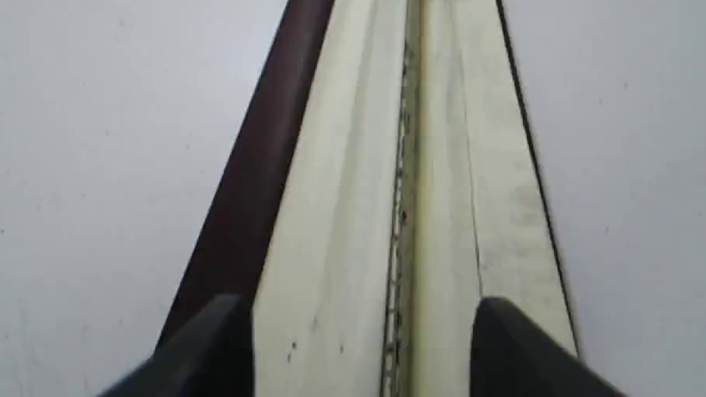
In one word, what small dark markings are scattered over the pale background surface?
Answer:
Specks
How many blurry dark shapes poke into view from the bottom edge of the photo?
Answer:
Two
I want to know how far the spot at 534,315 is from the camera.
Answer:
21.0 centimetres.
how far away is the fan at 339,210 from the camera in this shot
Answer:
22.5 centimetres.
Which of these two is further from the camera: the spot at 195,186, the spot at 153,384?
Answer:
The spot at 195,186.
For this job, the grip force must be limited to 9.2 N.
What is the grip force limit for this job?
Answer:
9.2 N
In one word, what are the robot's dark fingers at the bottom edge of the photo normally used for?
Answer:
Gripping
